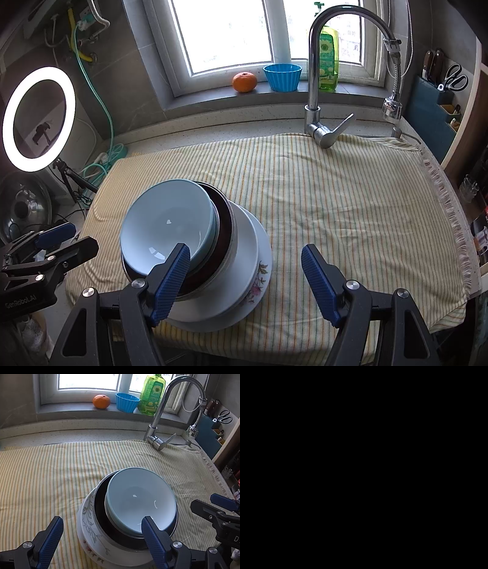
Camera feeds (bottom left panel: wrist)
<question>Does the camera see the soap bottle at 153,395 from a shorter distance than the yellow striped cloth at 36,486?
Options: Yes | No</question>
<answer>No</answer>
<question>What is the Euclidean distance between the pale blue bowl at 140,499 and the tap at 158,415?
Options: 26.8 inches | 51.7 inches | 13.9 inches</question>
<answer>13.9 inches</answer>
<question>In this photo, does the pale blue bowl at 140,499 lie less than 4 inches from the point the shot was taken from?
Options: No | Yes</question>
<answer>No</answer>
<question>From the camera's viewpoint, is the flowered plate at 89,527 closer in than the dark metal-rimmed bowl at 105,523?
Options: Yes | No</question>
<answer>No</answer>
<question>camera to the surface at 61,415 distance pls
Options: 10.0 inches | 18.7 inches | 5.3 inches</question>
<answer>18.7 inches</answer>
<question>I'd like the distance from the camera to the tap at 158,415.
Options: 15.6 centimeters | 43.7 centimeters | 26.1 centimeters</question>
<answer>43.7 centimeters</answer>
